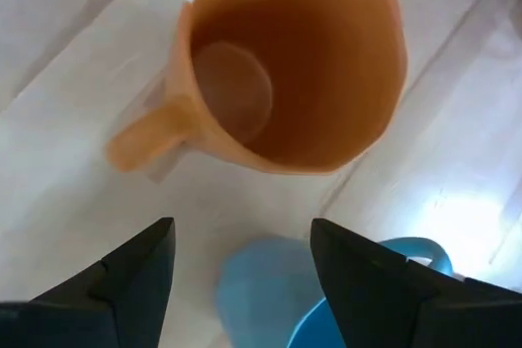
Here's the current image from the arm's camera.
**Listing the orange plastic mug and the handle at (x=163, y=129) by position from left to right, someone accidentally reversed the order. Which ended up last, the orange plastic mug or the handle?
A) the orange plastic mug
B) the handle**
B

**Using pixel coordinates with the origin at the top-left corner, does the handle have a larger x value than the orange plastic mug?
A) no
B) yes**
A

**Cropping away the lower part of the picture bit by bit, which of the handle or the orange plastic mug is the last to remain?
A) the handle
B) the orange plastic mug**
B

